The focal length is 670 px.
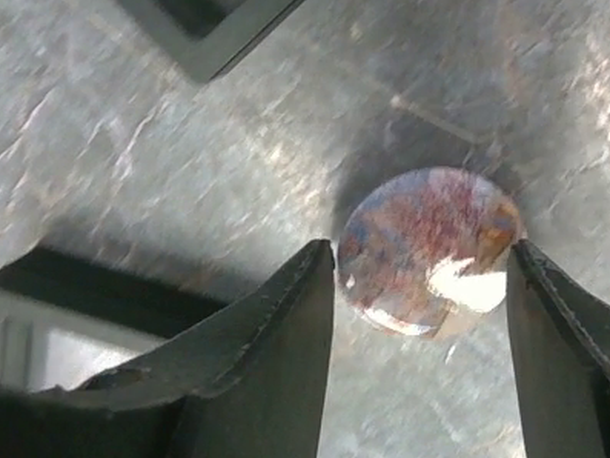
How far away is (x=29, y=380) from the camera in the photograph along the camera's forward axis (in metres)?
0.191

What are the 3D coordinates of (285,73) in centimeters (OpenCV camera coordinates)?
(-0.4, -3.4, 14.6)

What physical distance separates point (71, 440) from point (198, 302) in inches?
4.96

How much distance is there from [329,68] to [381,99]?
0.043 feet

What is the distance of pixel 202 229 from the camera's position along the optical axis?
0.169 meters

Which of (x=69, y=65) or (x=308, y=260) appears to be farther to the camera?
(x=69, y=65)

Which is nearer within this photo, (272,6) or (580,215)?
(272,6)

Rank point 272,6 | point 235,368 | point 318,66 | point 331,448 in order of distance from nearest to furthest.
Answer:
point 235,368 → point 272,6 → point 318,66 → point 331,448

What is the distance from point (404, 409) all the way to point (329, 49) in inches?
3.83

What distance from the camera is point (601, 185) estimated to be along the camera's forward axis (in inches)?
5.50

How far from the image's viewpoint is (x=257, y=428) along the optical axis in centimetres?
9.0

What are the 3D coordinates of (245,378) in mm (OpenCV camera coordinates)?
(-7, 18, 83)

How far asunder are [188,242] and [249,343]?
8.3cm

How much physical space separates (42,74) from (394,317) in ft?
0.317

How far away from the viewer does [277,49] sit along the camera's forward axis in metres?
0.144

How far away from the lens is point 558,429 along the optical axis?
95 millimetres

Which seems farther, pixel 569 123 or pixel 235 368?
pixel 569 123

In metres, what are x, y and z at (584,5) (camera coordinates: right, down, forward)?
(0.056, -0.045, 0.124)

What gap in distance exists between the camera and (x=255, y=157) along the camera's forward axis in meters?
0.156

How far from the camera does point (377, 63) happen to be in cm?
14.0

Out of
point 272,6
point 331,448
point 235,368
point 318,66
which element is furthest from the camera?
point 331,448

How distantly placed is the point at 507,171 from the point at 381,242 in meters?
0.033

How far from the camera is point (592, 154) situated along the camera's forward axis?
0.137 metres
